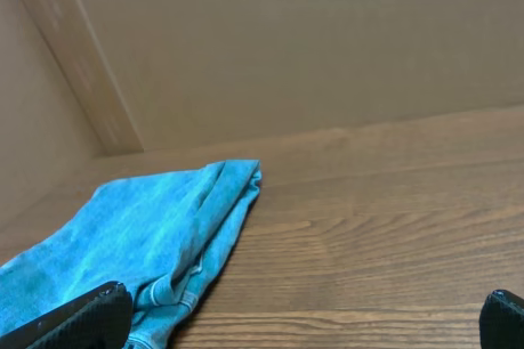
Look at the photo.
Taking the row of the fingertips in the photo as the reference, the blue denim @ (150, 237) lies above it.
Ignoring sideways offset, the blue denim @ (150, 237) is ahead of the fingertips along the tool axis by 0.24 meters.
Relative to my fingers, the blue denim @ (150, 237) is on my left.
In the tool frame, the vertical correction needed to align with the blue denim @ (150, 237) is 0.15 meters down.
